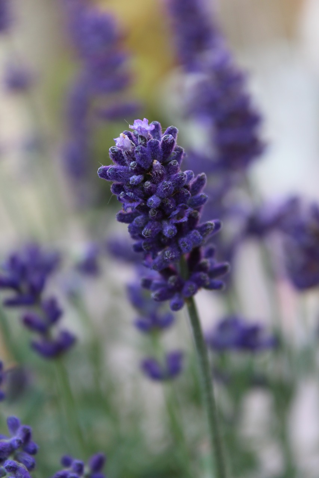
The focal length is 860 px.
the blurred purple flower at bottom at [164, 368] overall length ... 1.2 cm.
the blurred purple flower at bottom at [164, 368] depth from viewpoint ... 25.3 cm.
